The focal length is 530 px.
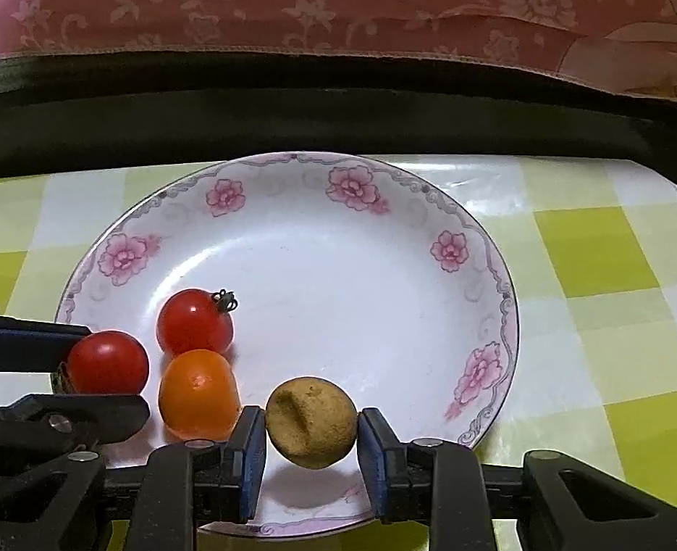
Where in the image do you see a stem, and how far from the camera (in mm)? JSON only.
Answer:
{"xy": [225, 301], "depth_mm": 203}

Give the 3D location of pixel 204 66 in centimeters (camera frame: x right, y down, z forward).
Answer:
(-7.4, -11.8, 28.0)

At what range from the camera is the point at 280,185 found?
0.261 metres

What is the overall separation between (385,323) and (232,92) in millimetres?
154

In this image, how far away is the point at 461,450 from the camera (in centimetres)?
10.0

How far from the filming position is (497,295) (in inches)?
7.90

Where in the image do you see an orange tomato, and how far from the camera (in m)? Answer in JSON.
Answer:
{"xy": [199, 394], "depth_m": 0.177}

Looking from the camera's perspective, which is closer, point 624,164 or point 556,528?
point 556,528

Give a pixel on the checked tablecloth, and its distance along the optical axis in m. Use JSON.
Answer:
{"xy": [637, 301], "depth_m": 0.230}

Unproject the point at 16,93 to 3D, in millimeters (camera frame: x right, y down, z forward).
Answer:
(-207, -120, 290)

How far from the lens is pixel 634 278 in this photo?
0.239 m

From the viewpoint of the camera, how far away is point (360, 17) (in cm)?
26.1

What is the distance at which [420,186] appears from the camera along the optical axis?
0.790 ft

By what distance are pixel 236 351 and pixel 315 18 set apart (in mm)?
176

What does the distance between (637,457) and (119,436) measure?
0.193 m

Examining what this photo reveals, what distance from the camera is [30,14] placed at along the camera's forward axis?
0.248m

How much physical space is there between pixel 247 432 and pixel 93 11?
10.01 inches

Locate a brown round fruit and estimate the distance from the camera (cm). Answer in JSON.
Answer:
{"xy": [311, 421], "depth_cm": 13.8}

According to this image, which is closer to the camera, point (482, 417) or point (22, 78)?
point (482, 417)

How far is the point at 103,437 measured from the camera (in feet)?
0.500

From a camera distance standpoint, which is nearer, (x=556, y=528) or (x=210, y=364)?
(x=556, y=528)
